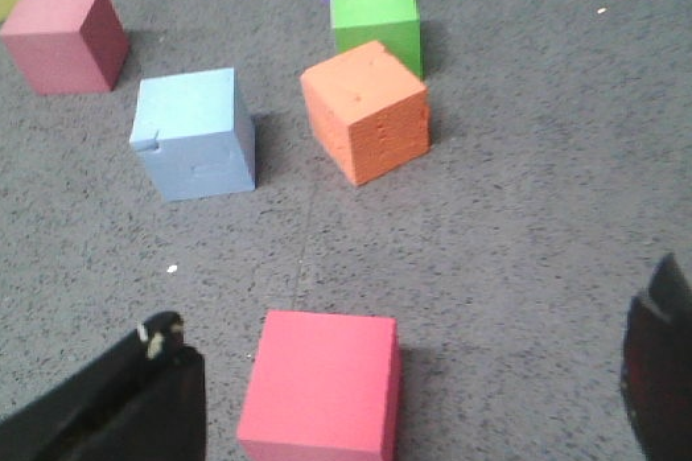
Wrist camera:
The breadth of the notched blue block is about 0.08m.
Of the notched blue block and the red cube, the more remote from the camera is the notched blue block.
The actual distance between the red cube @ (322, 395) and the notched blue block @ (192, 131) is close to 0.19m.
